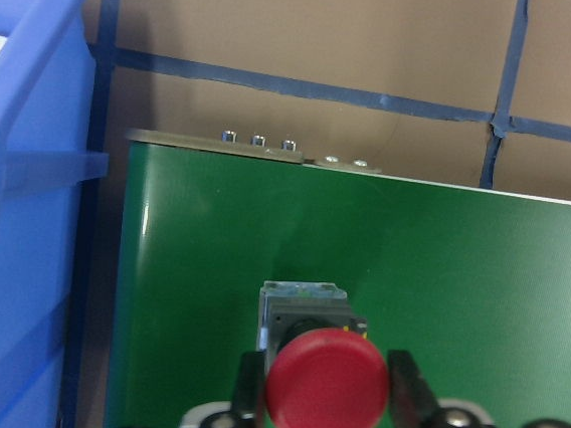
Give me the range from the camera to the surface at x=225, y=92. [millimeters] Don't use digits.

two hundred seventy-six millimetres

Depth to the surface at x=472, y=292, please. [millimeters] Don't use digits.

two hundred thirty-three millimetres

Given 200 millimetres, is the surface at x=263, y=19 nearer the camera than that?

no

